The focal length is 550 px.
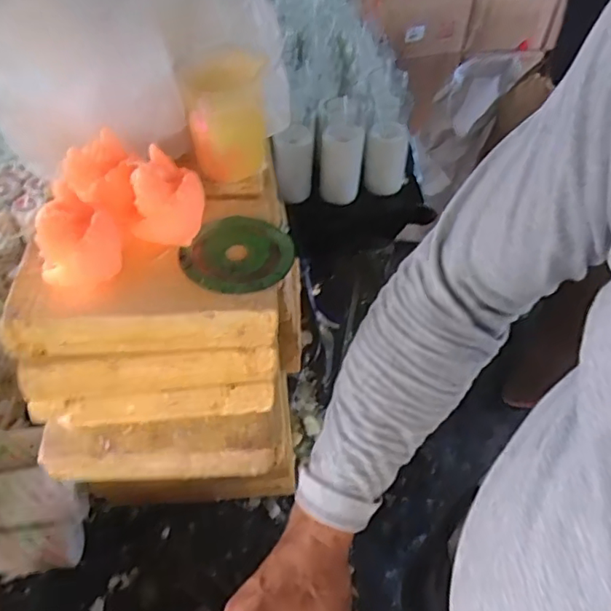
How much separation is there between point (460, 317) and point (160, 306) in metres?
0.224

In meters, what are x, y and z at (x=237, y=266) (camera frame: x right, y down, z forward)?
(-0.057, -0.032, 0.444)

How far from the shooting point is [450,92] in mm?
1704

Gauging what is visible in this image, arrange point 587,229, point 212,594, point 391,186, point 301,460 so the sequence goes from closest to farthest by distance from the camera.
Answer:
point 587,229 → point 212,594 → point 301,460 → point 391,186

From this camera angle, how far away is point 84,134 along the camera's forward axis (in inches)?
18.21

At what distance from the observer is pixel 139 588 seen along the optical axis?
54.0 centimetres

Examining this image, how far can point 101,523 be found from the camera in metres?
0.585

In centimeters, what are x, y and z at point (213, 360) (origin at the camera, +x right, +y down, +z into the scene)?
(-7.5, 4.5, 44.0)

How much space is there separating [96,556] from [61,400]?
0.724 ft

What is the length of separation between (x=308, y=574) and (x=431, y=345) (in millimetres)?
194

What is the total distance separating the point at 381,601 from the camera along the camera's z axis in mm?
1204

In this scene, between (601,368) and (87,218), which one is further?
(87,218)

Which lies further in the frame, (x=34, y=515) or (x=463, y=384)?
(x=34, y=515)

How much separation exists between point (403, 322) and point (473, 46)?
2194mm

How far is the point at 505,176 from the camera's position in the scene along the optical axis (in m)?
0.346

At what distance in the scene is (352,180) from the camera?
0.991m

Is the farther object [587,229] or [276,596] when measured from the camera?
[276,596]

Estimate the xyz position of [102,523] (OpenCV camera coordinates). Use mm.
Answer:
(-225, 241, 586)

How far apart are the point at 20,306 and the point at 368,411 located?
27.7cm

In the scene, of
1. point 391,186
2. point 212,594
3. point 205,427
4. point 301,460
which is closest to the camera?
point 205,427

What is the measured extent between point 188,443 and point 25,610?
0.250 m

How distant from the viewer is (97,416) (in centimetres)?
45.9

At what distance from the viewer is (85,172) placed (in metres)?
0.435
